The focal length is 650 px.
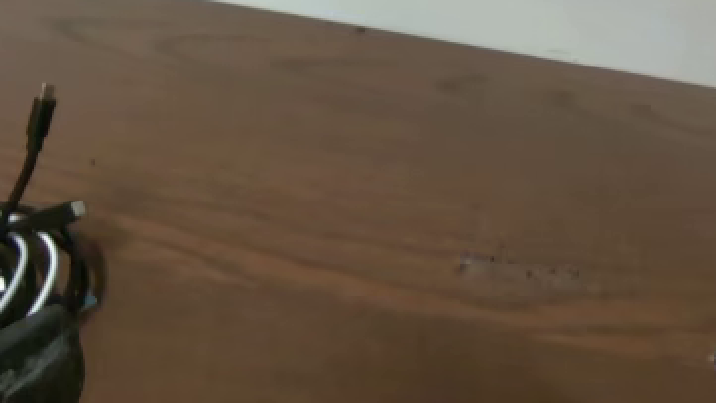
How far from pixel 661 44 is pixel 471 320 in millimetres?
393

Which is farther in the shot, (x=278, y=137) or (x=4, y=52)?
(x=4, y=52)

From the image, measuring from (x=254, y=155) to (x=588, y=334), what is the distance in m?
0.228

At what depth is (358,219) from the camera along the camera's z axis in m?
0.383

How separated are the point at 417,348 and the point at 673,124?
1.107 feet

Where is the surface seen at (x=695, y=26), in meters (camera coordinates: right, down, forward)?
(0.310, -0.159, 0.561)

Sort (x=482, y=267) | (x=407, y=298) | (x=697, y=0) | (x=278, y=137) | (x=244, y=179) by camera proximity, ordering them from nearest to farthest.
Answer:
(x=407, y=298), (x=482, y=267), (x=244, y=179), (x=278, y=137), (x=697, y=0)

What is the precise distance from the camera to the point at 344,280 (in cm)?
34.3

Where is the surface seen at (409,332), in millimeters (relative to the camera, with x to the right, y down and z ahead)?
(26, 63, 321)

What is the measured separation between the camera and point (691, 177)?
1.496 feet

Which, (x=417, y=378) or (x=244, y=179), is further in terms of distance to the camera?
(x=244, y=179)

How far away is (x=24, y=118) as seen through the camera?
16.99 inches

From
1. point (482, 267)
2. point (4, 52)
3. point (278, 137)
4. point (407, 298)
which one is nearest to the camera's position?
point (407, 298)

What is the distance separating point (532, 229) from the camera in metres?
0.392

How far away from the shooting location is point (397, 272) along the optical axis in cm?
35.2

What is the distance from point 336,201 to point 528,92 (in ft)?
0.758

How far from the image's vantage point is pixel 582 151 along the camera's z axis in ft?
1.536

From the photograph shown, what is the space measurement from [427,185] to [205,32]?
0.883 ft

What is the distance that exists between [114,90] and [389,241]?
24.2cm

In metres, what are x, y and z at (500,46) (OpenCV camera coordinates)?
(0.138, -0.149, 0.602)

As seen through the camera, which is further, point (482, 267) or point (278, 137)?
point (278, 137)

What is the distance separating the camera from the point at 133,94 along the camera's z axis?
0.468 meters

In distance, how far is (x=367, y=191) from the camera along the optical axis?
0.405 meters
